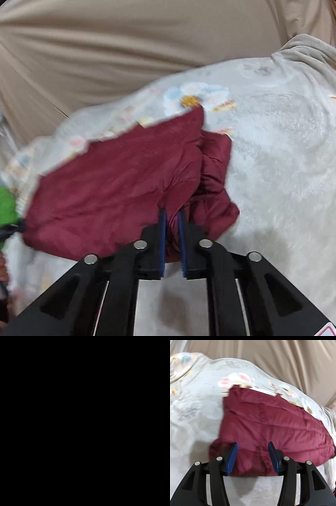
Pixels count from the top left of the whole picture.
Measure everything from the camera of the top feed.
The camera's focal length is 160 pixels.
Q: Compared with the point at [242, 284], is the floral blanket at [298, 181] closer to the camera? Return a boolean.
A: False
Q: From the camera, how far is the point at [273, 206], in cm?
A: Approximately 14.9 centimeters
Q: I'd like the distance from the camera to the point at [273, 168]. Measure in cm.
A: Approximately 17.8 centimeters
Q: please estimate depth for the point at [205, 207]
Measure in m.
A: Approximately 0.154 meters
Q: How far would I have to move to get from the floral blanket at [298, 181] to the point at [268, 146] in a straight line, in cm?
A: Approximately 7.5 centimeters
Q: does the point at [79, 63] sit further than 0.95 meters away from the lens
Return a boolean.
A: False
